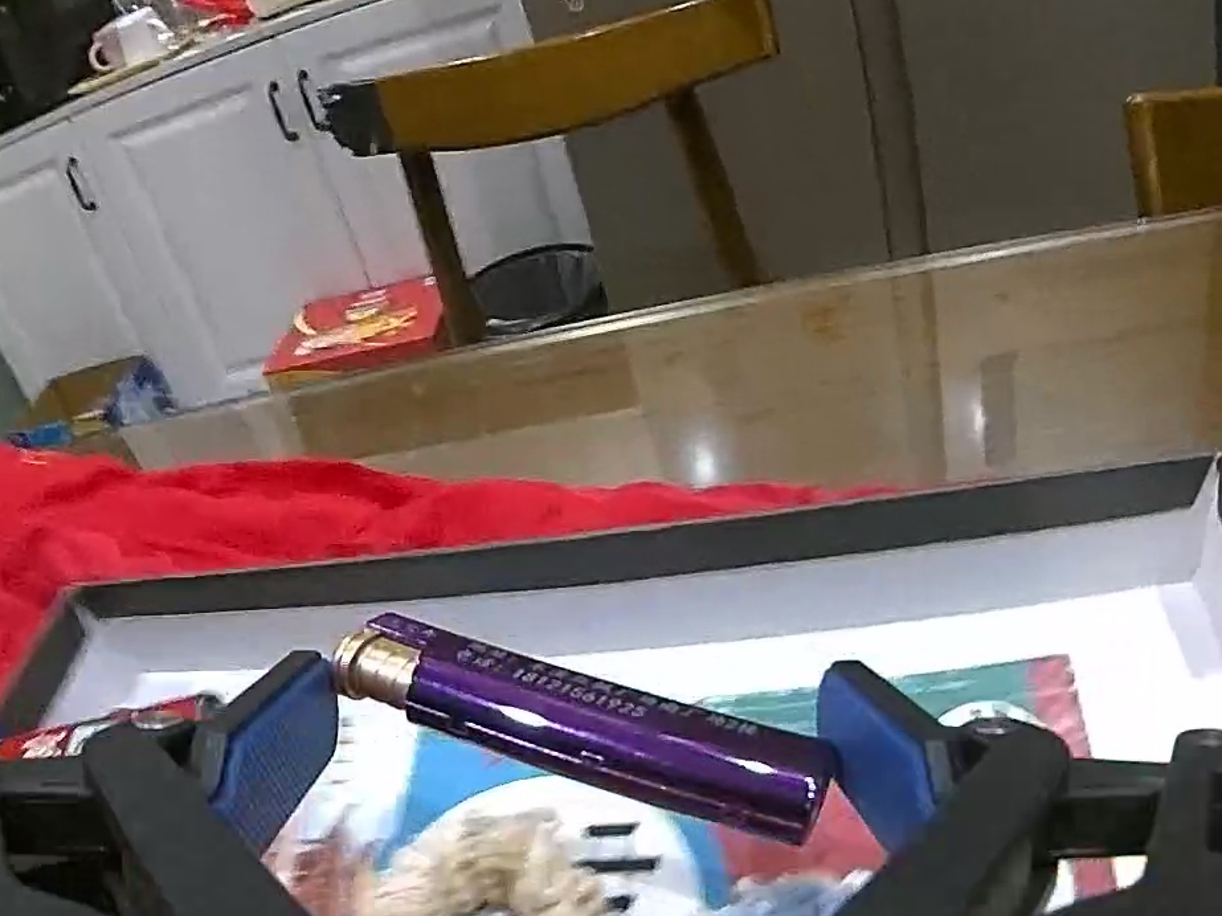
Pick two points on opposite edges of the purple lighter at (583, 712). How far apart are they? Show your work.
Physical size ≈ 1.4 cm
Opposite edges: (565, 775), (594, 678)
Size in pixels = √((594 - 565)² + (775 - 678)²) = 101 px
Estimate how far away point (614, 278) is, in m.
1.37
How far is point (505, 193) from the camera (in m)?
1.68
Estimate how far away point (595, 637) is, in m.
0.25
